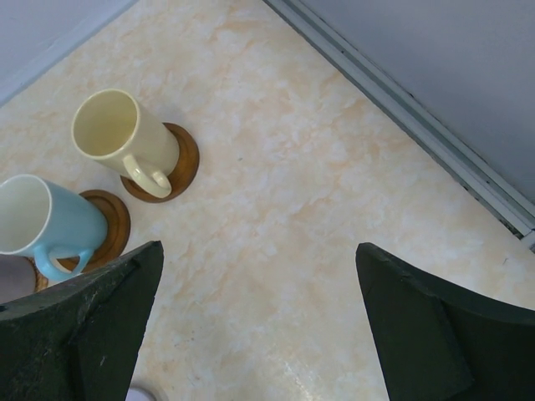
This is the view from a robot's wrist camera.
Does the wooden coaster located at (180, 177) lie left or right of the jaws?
left
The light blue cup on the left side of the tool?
yes
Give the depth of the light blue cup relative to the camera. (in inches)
about 12.3 in
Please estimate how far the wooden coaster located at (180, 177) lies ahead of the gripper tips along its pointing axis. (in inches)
about 8.2 in
